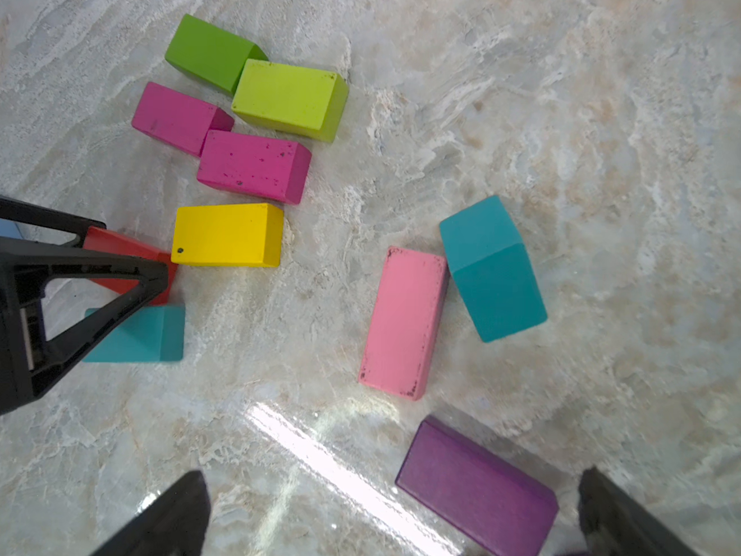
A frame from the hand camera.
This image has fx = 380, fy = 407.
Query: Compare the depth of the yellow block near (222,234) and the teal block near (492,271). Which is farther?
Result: the yellow block
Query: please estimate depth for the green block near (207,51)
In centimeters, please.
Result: ~22.3 cm
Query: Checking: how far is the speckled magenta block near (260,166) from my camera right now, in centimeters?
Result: ~20.2 cm
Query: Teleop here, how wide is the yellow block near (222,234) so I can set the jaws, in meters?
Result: ~0.031 m
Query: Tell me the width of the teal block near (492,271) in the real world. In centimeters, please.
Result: ~3.0 cm
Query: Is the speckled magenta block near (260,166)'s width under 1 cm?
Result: no
